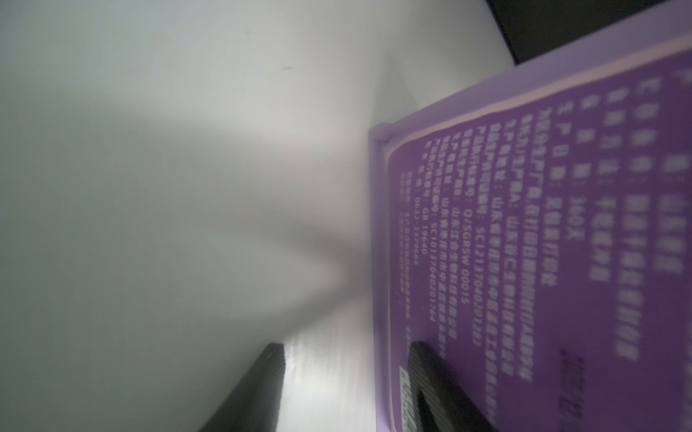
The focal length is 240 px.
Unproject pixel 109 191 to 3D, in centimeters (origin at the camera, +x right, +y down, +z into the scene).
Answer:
(-6.6, -0.6, 6.8)

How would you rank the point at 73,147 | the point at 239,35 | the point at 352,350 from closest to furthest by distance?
the point at 73,147 → the point at 239,35 → the point at 352,350

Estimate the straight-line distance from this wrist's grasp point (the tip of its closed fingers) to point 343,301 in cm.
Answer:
2.6

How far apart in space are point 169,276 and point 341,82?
99 millimetres

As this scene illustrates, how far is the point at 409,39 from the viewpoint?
140 mm

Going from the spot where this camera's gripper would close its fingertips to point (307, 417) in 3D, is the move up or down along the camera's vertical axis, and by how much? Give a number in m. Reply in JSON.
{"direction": "down", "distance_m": 0.034}

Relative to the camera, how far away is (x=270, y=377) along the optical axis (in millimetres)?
80

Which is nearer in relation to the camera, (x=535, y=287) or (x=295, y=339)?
(x=535, y=287)

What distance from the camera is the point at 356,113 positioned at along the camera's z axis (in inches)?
4.62

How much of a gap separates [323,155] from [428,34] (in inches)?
4.36

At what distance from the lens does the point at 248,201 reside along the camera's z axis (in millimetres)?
90

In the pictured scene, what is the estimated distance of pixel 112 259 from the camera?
6.9 centimetres

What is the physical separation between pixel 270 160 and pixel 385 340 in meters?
0.104

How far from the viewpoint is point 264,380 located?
7.5 cm

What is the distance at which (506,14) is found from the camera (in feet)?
0.642

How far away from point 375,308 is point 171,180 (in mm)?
105

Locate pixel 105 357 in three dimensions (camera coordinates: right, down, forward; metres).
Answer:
(-0.069, 0.038, 0.069)

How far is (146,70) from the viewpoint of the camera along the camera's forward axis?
71 millimetres

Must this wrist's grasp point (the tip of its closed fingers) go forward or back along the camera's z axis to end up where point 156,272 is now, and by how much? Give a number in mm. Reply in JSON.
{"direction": "back", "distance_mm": 20}

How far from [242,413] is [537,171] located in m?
0.098

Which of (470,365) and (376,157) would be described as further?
(376,157)

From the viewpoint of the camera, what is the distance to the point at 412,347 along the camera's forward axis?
0.091 metres

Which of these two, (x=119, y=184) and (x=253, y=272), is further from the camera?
(x=253, y=272)

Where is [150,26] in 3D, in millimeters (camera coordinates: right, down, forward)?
(-58, -52, 71)

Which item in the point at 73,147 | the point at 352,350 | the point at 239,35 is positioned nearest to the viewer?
the point at 73,147

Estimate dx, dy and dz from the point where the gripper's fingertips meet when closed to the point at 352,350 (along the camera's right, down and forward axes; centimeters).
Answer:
(0.3, 1.3, 2.7)

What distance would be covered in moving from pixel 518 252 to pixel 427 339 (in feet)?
0.173
